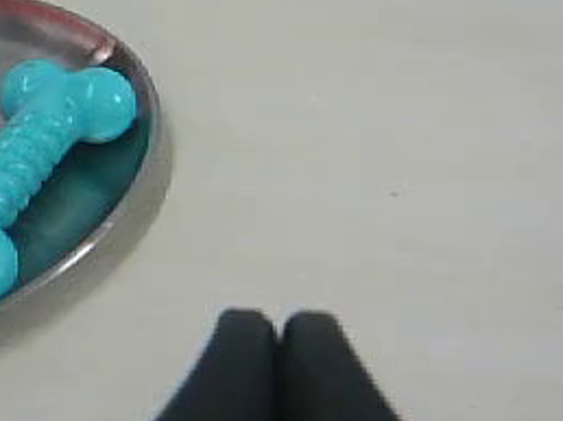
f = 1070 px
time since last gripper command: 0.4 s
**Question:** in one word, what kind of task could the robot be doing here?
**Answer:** manipulation

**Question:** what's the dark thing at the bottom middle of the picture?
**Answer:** the gripper's black fingertips

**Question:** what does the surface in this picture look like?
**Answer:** it's a plain, pale off-white surface, like a light tabletop.

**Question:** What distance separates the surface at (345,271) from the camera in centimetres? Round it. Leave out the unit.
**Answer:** 39

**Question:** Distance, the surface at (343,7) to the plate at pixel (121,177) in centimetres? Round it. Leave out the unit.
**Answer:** 18

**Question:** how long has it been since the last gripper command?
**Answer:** it's been 0.4 s since the last gripper command.

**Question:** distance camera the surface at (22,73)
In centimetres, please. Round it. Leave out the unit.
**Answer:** 45

